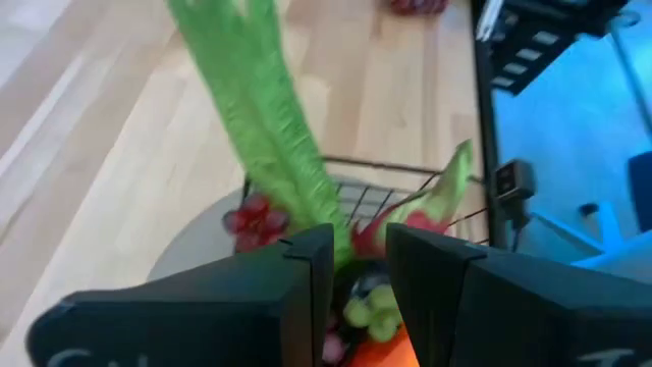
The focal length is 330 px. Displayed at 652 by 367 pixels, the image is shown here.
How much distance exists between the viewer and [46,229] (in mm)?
327

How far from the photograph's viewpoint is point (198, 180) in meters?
0.385

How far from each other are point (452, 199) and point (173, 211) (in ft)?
0.948

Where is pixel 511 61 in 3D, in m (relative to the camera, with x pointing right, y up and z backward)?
(0.454, 0.310, -0.810)

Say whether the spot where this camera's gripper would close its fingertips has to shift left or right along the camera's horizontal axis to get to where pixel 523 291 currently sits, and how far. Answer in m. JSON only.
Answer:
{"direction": "right", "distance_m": 0.020}

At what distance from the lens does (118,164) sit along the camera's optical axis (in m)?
0.373

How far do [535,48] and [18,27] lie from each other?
0.959 m

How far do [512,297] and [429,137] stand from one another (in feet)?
1.532

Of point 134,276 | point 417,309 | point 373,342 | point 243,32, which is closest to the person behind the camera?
point 417,309

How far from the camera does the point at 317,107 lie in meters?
0.476

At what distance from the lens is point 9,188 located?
1.107ft

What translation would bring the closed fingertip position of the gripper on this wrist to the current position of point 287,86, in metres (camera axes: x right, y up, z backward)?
(-0.035, 0.081, -0.095)

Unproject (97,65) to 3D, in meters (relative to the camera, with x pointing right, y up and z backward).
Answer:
(-0.305, 0.159, -0.430)

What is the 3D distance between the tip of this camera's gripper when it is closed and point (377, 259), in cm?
18.3

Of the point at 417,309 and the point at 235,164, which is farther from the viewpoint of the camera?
the point at 235,164

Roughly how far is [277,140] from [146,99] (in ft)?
0.994

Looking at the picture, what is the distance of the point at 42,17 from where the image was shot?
447 millimetres

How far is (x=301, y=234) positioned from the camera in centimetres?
9.7

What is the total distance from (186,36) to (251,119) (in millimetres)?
62

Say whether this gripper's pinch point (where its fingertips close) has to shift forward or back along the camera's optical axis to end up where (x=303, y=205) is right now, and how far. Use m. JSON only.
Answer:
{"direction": "forward", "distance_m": 0.121}

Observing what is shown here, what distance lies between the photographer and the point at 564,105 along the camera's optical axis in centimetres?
180.8

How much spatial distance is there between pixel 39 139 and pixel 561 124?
2.088m

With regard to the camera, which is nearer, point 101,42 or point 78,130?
point 78,130

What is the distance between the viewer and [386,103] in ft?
1.670

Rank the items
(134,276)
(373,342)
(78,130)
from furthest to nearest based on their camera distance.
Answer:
(78,130), (134,276), (373,342)

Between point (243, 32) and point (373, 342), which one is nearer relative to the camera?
point (243, 32)

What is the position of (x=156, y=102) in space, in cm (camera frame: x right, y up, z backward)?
(-22.2, 10.9, -42.2)
